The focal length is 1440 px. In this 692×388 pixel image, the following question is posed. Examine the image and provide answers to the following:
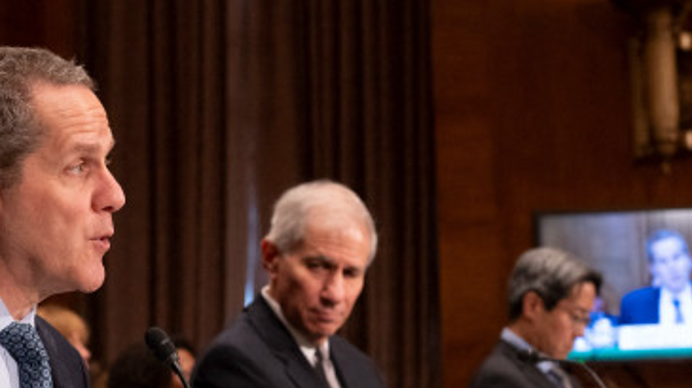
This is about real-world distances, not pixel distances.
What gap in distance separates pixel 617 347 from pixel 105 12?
3468mm

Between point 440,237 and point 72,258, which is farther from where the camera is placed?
point 440,237

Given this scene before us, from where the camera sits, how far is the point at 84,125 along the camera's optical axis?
2.17m

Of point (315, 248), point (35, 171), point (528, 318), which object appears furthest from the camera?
point (528, 318)

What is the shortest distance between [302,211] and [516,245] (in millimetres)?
3802

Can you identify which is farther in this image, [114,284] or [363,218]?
[114,284]

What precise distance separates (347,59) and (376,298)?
1268mm

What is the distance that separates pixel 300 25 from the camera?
7.85 m

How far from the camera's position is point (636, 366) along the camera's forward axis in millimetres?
7038

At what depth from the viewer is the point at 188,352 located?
20.0 feet

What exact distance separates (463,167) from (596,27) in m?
0.98

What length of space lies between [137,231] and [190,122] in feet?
2.22

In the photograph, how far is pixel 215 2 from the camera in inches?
314

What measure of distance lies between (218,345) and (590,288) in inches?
71.3

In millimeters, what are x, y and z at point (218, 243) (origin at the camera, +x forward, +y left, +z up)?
(7825, 692, -268)

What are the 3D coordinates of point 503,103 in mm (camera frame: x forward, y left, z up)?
(7523, -815, 471)

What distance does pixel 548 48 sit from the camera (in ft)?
24.6

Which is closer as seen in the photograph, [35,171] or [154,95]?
[35,171]

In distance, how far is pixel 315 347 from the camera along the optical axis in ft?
12.0

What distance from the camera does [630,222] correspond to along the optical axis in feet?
23.5

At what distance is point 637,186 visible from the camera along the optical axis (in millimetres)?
7297

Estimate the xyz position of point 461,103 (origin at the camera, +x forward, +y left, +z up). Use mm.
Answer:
(7534, -600, 473)

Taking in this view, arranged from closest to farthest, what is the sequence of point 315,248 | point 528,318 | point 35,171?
point 35,171 → point 315,248 → point 528,318
